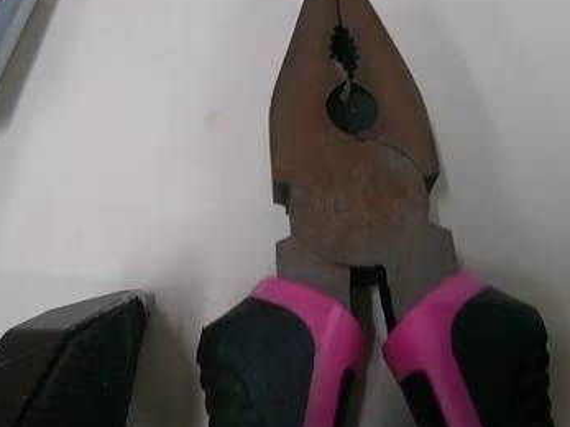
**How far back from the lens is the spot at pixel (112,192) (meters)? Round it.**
Estimated at 0.11 meters.

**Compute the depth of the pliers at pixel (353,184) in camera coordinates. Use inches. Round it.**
Approximately 4 inches.

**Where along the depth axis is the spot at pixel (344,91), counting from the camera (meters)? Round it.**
Roughly 0.11 meters.

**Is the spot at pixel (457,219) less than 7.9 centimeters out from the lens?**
No

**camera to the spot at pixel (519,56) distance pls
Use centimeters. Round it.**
That's 13 centimeters.

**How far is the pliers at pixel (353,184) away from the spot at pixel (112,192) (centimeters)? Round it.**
roughly 4 centimeters

